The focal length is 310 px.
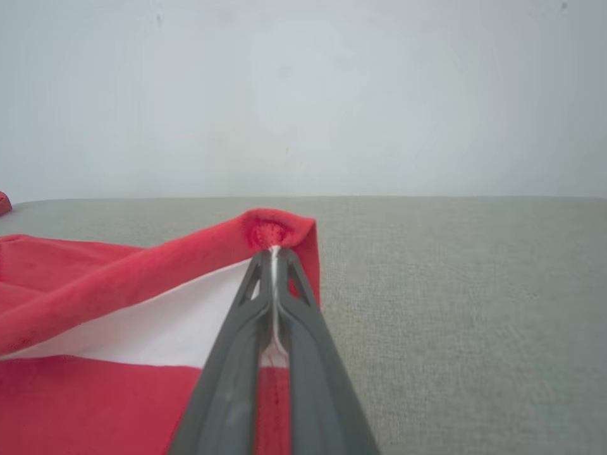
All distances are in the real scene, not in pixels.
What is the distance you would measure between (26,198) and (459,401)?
0.98m

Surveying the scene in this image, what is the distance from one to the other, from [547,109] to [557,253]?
11.77 inches

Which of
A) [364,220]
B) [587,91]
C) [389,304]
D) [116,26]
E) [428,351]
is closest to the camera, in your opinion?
[428,351]

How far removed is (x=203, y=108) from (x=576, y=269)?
1.822 ft

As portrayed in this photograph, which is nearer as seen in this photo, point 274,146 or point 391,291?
point 391,291

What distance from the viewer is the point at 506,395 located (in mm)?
168

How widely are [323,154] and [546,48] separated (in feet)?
1.10

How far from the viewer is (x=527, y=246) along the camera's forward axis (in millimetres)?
285

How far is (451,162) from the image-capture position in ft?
1.71

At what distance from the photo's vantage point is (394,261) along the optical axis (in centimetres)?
27.4

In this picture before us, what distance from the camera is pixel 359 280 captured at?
254 mm

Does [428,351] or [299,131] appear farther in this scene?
[299,131]

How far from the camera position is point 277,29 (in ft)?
1.57

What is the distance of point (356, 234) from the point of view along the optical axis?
320mm

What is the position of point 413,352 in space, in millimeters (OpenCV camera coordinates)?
(70, 80, 193)

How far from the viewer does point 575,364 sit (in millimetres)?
181

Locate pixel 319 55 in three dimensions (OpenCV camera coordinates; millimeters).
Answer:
(24, -258, 486)

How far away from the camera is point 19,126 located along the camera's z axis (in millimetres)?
639

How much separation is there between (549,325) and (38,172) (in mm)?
934

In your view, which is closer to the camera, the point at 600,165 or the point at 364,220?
the point at 364,220

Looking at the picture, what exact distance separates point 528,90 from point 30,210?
786mm

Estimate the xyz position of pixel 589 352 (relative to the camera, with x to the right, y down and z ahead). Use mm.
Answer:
(177, 77, 187)

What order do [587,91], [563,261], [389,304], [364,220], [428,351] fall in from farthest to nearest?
[587,91] > [364,220] > [563,261] > [389,304] > [428,351]
